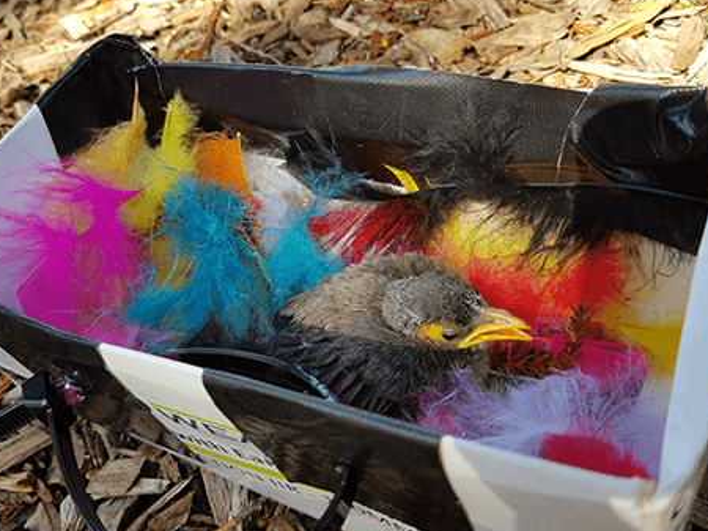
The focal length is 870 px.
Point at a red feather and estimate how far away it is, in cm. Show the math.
Location: (549, 285)
Edge pixels: (444, 257), (625, 279)
Span in pixels = sqrt((625 - 444)^2 + (279 - 257)^2) = 182 px
Physical span: about 5.8 cm
Depth = focal length * physical span / span in pixels = 870 * 5.8 / 182 = 27.7 cm
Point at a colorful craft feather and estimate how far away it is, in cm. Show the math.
Location: (557, 421)
Edge pixels: (422, 405), (661, 434)
Span in pixels = sqrt((661 - 422)^2 + (434 - 405)^2) = 241 px
Physical span: about 6.4 cm
Depth = focal length * physical span / span in pixels = 870 * 6.4 / 241 = 23.1 cm
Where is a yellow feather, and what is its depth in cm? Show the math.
Location: (143, 161)
Edge pixels: (123, 219), (181, 98)
Span in pixels = sqrt((181 - 123)^2 + (219 - 98)^2) = 134 px
Physical span: about 4.8 cm
Depth = focal length * physical span / span in pixels = 870 * 4.8 / 134 = 31.2 cm
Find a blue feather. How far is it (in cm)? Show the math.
Location: (211, 267)
Edge pixels: (200, 330), (211, 185)
Span in pixels = sqrt((211 - 200)^2 + (330 - 185)^2) = 145 px
Physical span: about 4.8 cm
Depth = focal length * physical span / span in pixels = 870 * 4.8 / 145 = 28.8 cm
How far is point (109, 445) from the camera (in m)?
0.306
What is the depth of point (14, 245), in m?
0.292
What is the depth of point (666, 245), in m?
0.259
